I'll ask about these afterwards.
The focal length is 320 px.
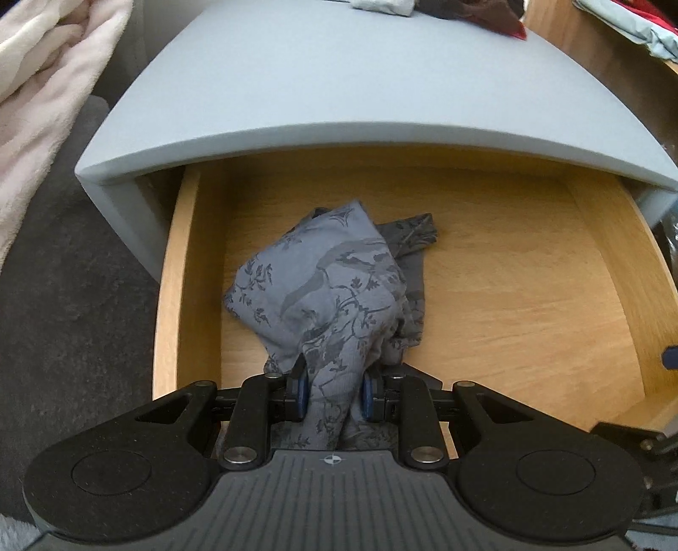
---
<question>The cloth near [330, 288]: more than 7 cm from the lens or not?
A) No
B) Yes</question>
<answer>B</answer>
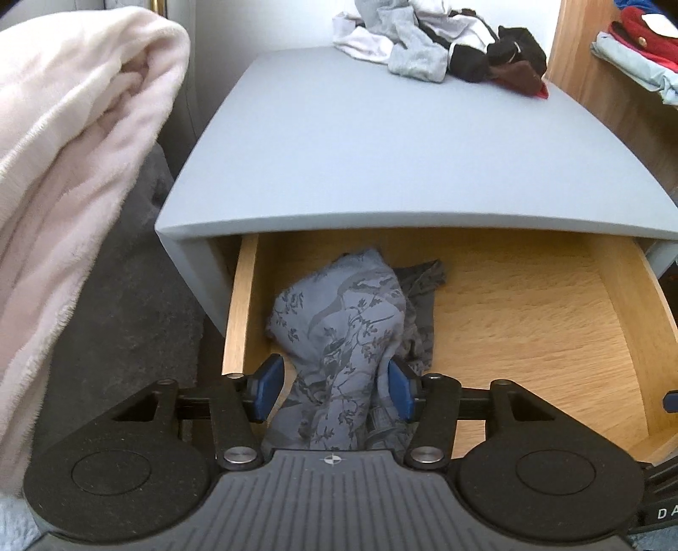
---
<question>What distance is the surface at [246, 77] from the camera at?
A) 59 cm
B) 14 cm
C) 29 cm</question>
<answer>C</answer>
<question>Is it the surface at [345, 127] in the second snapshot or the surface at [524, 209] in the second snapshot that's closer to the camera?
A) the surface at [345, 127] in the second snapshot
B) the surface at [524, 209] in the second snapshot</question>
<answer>B</answer>
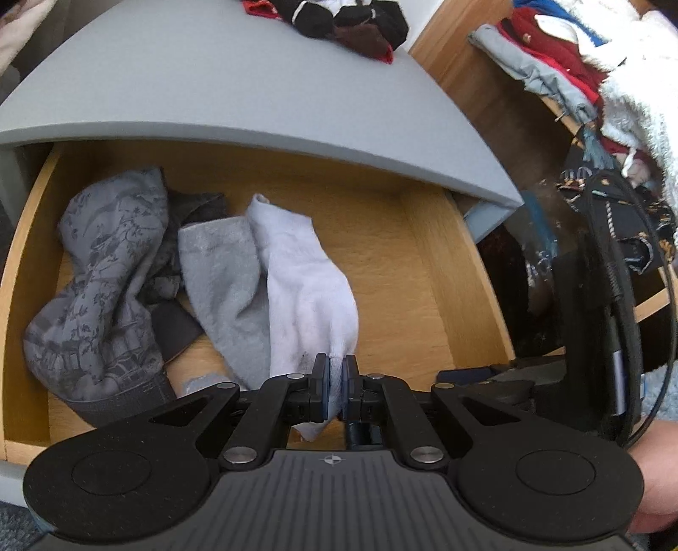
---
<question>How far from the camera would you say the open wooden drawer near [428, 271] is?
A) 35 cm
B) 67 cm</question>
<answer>A</answer>
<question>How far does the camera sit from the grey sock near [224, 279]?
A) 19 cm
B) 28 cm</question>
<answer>A</answer>
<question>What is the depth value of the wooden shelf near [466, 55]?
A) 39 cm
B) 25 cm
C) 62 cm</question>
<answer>A</answer>
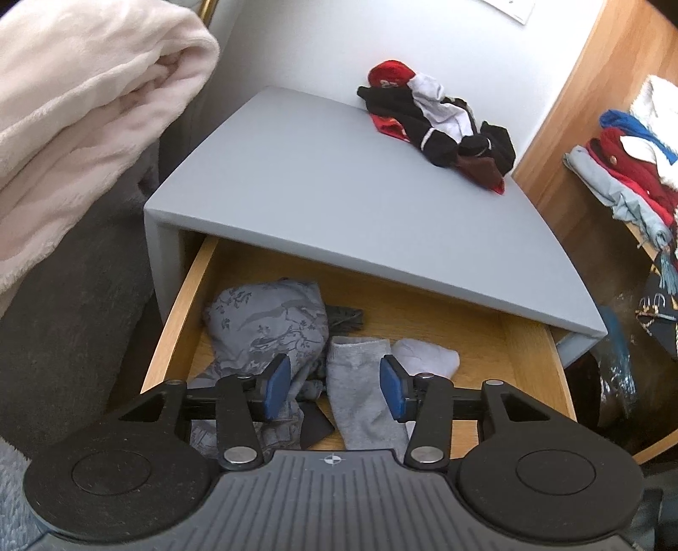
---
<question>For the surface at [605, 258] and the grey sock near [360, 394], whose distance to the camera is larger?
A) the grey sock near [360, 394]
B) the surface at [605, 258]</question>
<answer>B</answer>
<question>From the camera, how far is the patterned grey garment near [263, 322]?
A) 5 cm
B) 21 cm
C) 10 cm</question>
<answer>B</answer>
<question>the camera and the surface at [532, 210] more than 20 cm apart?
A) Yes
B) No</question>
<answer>A</answer>
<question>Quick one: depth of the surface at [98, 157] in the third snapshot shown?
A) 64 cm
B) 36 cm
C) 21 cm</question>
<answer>C</answer>
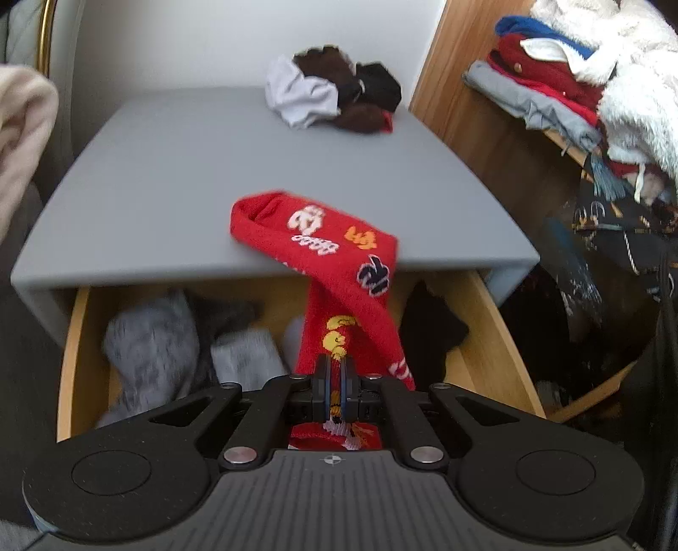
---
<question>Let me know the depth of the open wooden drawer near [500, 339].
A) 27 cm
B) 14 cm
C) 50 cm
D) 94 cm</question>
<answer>A</answer>
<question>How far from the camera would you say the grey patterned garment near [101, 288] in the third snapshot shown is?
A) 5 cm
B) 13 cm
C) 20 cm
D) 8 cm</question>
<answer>B</answer>
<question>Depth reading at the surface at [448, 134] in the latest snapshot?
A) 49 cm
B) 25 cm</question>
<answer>A</answer>
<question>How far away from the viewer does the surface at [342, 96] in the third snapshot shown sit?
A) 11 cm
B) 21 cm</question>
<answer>B</answer>
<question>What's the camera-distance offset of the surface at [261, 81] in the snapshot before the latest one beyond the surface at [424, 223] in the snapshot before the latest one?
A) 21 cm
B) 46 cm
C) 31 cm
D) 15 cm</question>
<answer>D</answer>
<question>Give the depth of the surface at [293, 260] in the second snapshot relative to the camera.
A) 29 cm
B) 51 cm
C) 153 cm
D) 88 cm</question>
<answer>A</answer>
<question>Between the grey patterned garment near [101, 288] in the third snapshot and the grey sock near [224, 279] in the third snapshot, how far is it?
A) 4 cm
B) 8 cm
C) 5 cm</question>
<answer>B</answer>
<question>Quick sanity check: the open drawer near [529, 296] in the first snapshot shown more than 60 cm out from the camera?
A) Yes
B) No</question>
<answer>B</answer>
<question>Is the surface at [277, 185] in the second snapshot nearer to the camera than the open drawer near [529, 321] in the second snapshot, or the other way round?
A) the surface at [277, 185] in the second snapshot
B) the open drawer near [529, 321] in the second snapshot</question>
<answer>A</answer>
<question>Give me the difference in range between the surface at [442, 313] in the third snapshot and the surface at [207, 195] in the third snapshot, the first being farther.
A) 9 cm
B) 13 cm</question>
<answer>A</answer>
